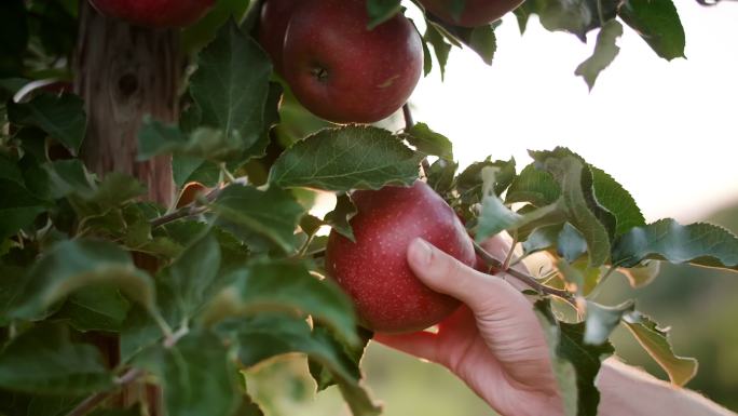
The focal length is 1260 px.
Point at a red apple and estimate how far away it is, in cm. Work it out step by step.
Pixel: (388, 258)
Opposite edges: (380, 331), (417, 182)
Span in the image = sqrt((417 - 380)^2 + (331 - 182)^2) = 154 px
Real span: about 7.5 cm
Depth = focal length * real span / span in the image = 1260 * 7.5 / 154 = 61.4 cm
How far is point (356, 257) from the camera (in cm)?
61.0
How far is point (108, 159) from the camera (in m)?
0.630
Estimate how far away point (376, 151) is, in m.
0.576
